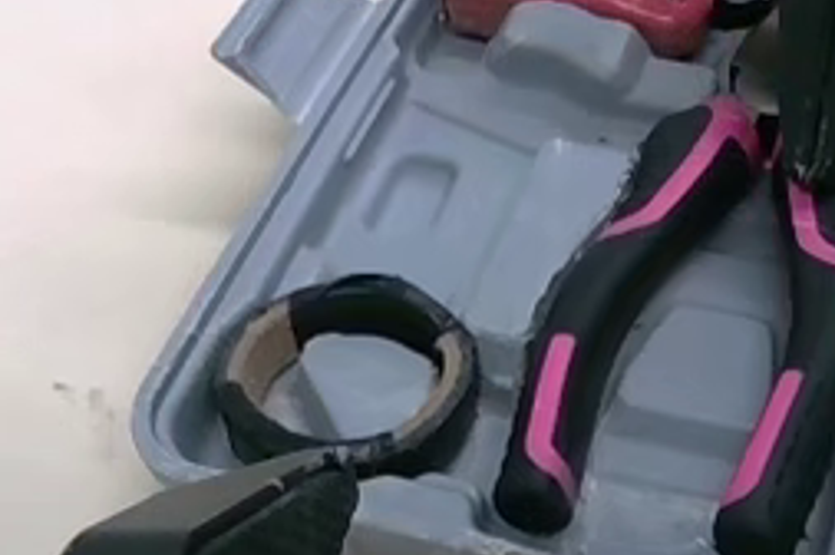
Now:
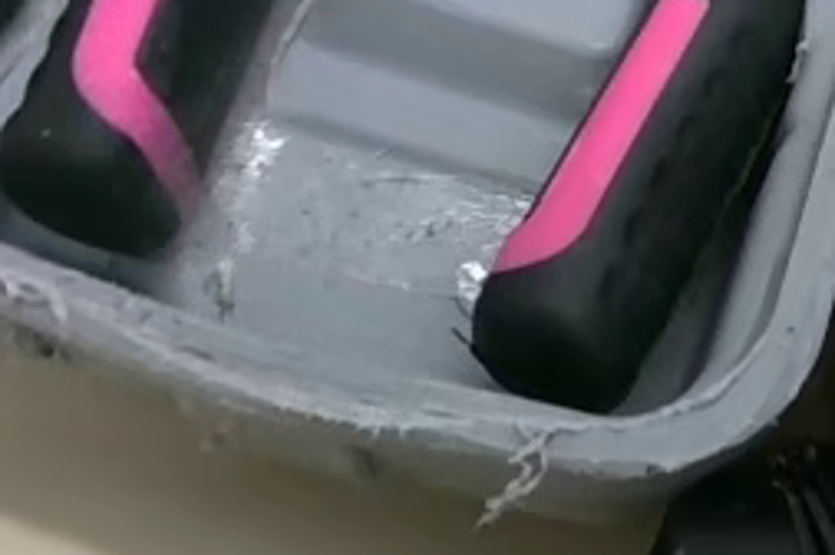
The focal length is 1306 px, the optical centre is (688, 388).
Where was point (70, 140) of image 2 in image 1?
[529, 483]
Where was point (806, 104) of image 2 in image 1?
out of view
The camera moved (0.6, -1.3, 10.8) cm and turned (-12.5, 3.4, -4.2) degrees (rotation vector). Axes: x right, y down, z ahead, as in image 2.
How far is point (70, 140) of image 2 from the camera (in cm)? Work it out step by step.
In image 1: (529, 483)
Lens distortion: small
Corrected for the turn = (529, 483) rotated by (12.5, -3.4, 4.2) degrees = (452, 181)
Parallax in x = 452 - 70 = 382 px
Pixels from centre = 452 - 688 = -236 px
Depth = (focal length * move right - pixels from centre * move ahead) / parallax = (1306 * 0.6 - (-236) * 10.8) / 382 = (783.6 - (-2548.8)) / 382 = 3332.4 / 382 = 8.7 cm
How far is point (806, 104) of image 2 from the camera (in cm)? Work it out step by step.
In image 1: out of view, so can't triangulate
Depth: about 9.8 cm
